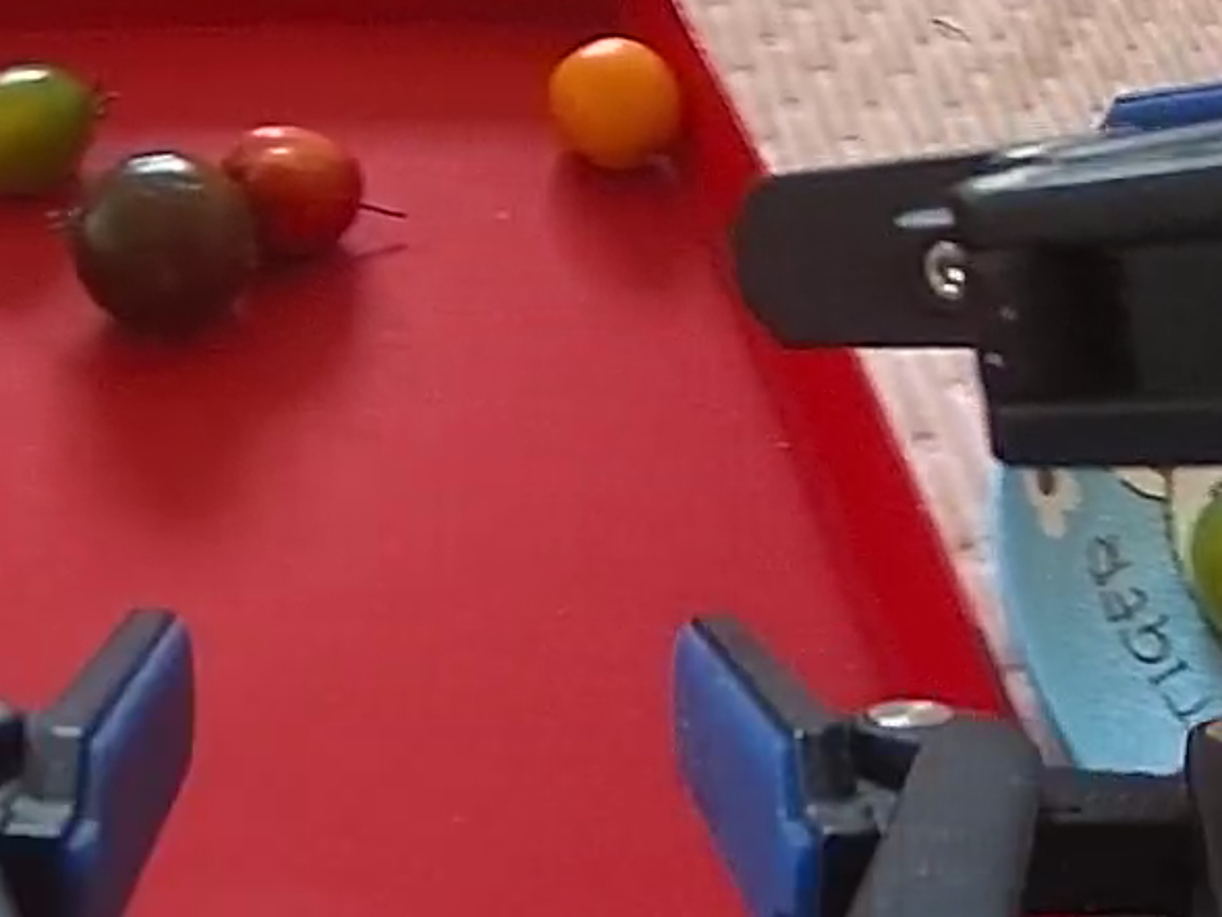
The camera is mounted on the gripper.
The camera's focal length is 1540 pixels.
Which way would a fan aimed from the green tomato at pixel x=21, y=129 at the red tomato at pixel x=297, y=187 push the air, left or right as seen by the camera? right
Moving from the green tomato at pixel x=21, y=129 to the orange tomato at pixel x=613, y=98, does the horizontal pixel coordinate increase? yes
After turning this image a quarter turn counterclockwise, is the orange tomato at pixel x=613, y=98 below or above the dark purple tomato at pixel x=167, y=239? above
